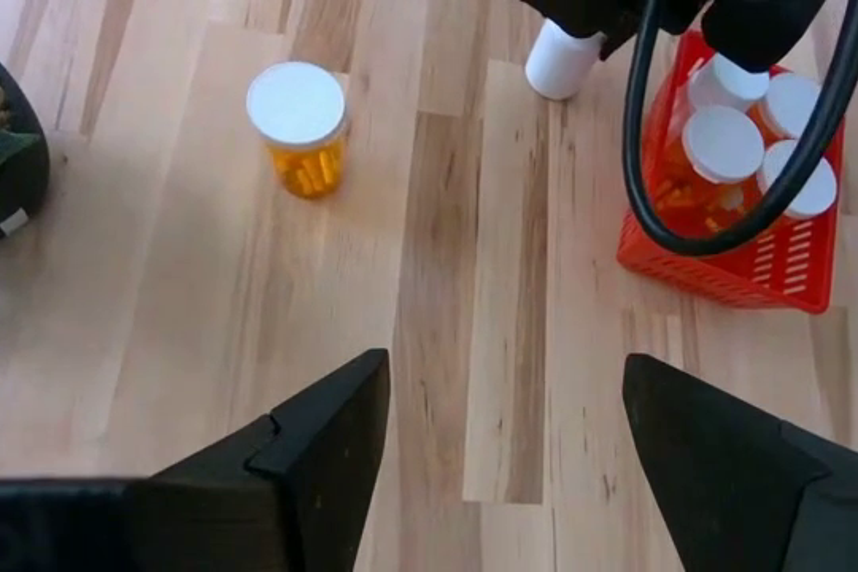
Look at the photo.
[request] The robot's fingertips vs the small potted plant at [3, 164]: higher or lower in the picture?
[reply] The robot's fingertips are lower in the picture.
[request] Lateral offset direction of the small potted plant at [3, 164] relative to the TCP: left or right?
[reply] The small potted plant at [3, 164]? left.
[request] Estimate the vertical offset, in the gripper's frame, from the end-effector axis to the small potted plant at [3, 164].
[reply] The gripper should go 3.2 cm up.
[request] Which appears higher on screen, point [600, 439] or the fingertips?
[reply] The fingertips are higher in the shot.
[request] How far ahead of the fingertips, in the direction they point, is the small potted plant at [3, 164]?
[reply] About 12.6 cm, forward only.
